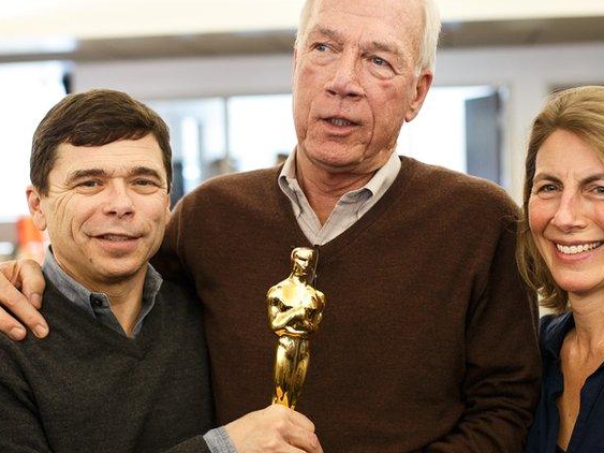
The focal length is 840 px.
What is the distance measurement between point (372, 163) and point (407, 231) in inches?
5.4

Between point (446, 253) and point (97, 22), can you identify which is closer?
point (446, 253)

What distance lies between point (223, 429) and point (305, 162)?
1.77 feet

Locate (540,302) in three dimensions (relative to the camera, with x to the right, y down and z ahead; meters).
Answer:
(0.43, 0.14, 1.50)

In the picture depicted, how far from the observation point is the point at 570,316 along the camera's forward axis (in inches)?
58.1

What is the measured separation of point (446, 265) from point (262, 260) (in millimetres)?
320

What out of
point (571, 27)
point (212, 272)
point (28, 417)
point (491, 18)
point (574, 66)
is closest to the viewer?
point (28, 417)

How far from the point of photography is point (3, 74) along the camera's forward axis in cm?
1037

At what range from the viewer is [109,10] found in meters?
6.52

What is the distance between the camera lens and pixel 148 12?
6.47 metres

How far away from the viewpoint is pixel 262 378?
1423 mm

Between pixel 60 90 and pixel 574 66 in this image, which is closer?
pixel 574 66

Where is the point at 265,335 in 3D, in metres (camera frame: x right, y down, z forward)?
(-0.06, 0.18, 1.43)

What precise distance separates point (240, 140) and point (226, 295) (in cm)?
806

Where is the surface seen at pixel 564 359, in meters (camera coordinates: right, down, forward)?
(0.45, 0.23, 1.43)

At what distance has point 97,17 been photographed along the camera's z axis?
21.5 ft

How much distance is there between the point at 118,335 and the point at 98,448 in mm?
173

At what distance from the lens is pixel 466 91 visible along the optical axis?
920 centimetres

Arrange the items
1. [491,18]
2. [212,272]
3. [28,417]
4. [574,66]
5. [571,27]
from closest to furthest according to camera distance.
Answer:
[28,417] → [212,272] → [491,18] → [571,27] → [574,66]

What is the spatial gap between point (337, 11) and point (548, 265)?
0.55 meters

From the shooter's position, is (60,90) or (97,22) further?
(60,90)

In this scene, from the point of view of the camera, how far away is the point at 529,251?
1.40 meters

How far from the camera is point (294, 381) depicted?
4.08 ft
